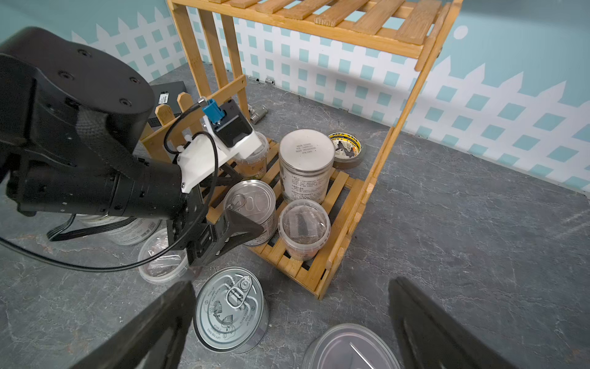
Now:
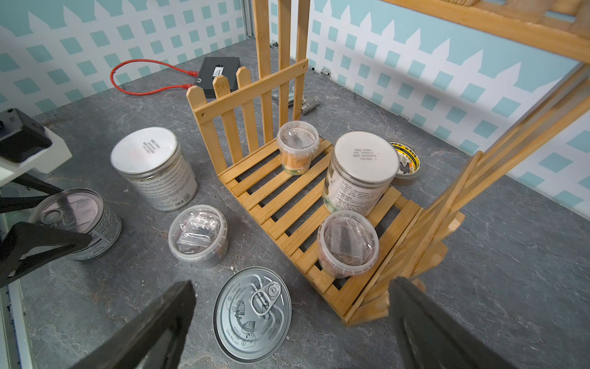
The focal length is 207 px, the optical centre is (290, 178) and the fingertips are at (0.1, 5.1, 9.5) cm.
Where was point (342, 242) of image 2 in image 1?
[299, 227]
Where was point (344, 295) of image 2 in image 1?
[313, 273]
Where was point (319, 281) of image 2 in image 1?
[289, 268]
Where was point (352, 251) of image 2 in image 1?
[308, 232]
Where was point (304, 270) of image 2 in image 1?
[275, 262]
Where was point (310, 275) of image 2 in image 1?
[281, 265]
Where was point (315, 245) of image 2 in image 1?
[281, 238]
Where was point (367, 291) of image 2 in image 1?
[330, 263]
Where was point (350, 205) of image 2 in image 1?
[304, 195]
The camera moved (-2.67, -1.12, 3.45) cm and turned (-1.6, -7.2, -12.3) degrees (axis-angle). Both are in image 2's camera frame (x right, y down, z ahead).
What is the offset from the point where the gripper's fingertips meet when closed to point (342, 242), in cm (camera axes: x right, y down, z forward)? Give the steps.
Match in image 1: (299, 227)
Lens distortion: small
With the camera's turn undone = (299, 227) rotated by (1.6, 7.2, 12.3) degrees = (315, 225)
Parallax in x = 315 - 342 = -27 px
Pixels from centre = 315 - 290 = 25 px
Depth = (focal length * move right - pixels from centre * move ahead) / parallax = (207 * (-2.67) - 25 * 3.45) / (-27) = (-552.69 - 86.25) / (-27) = -638.94 / (-27) = 23.7 cm
Right of the camera ~ 5.9 cm
Down from the camera ~ 6.8 cm
From the fingertips = (right, down, depth) - fingertips = (5.9, 6.8, 23.7) - (0.1, 5.1, 9.5) = (5.8, 1.7, 14.2) cm
Would closing now pinch that exact spot? no
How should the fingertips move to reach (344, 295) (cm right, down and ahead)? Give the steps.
Match in image 1: (313, 273)
Lens distortion: small
With the camera's turn undone = (313, 273) rotated by (1.6, 7.2, 12.3) degrees = (319, 273)
Parallax in x = 319 - 344 = -25 px
Pixels from centre = 319 - 290 = 29 px
Depth = (focal length * move right - pixels from centre * move ahead) / parallax = (207 * (-2.67) - 29 * 3.45) / (-25) = (-552.69 - 100.05) / (-25) = -652.74 / (-25) = 26.1 cm
Right of the camera ~ 6.8 cm
Down from the camera ~ 13.7 cm
From the fingertips = (right, down, depth) - fingertips = (6.8, 13.7, 26.1) - (0.1, 5.1, 9.5) = (6.7, 8.6, 16.6) cm
Would closing now pinch that exact spot? no
